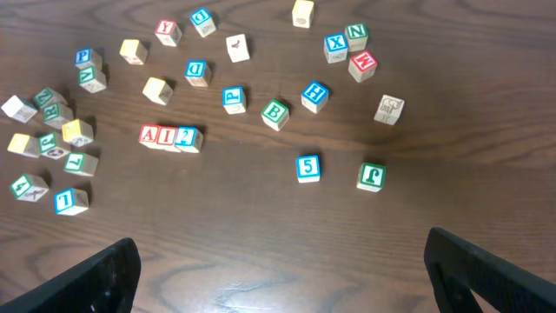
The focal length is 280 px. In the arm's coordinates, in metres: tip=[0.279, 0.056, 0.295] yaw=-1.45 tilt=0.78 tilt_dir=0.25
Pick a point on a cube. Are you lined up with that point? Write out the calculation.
Cube: pixel (274, 113)
Going straight down, the gripper lands at: (304, 257)
Gap right in the image ≈ -0.036 m
Gap up in the image ≈ 0.198 m
Image right, in the arm's axes = (cos(yaw), sin(yaw)) = (cos(-1.45), sin(-1.45)) = (0.121, -0.993)
Image up, in the arm's axes = (-sin(yaw), cos(yaw)) = (0.993, 0.121)
Move = gap right × image right + gap up × image up = -0.036 × (0.121, -0.993) + 0.198 × (0.993, 0.121) = (0.192, 0.060) m
Target = tip + move = (0.279, 0.056) + (0.192, 0.060) = (0.471, 0.116) m
Length of the move = √(0.192² + 0.060²) = 0.201 m
Lined up (within 0.02 m)? 0.201 ≥ 0.02, so no
